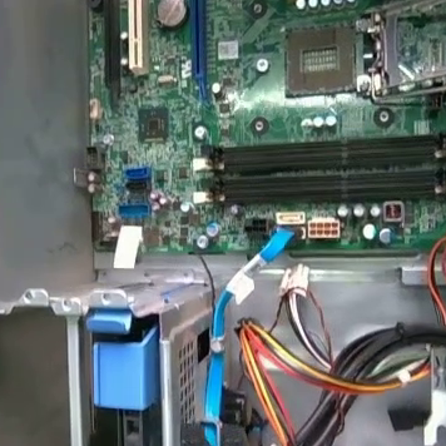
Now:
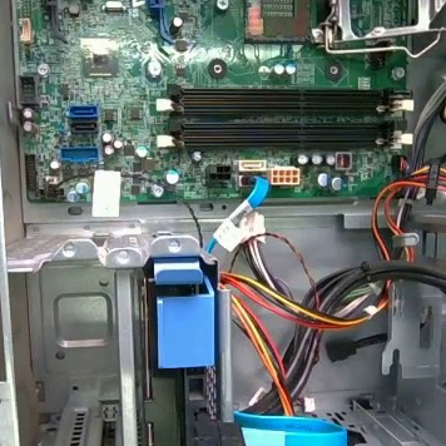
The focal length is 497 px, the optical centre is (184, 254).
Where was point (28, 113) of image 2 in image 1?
[91, 177]
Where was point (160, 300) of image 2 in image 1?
[96, 345]
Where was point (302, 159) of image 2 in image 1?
[342, 211]
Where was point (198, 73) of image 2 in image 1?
[241, 131]
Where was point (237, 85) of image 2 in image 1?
[278, 140]
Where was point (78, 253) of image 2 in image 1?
[34, 300]
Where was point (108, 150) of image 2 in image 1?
[154, 207]
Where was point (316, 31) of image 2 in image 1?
[362, 79]
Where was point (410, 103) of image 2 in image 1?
out of view
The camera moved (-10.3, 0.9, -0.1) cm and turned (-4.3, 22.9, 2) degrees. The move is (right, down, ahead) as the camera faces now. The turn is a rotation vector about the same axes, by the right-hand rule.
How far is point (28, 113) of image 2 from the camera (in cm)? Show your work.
In image 1: (91, 177)
Lens distortion: small
With the camera's turn undone = (91, 177) rotated by (4.3, -22.9, -2) degrees = (-153, 128)
Disparity in x = -153 - 28 = -181 px
Pixels from centre = -153 - 184 = -337 px
Depth = (focal length · move right - pixels from centre · move ahead) / disparity = (497 · (-10.3) - (-337) · (-0.1)) / (-181) = (-5119.1 - 33.7) / (-181) = -5152.8 / (-181) = 28.5 cm
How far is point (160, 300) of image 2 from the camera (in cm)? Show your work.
In image 1: (96, 345)
Lens distortion: small
With the camera's turn undone = (96, 345) rotated by (4.3, -22.9, -2) degrees = (-132, 326)
Disparity in x = -132 - 160 = -292 px
Pixels from centre = -132 - 184 = -316 px
Depth = (focal length · move right - pixels from centre · move ahead) / disparity = (497 · (-10.3) - (-316) · (-0.1)) / (-292) = (-5119.1 - 31.6) / (-292) = -5150.7 / (-292) = 17.6 cm
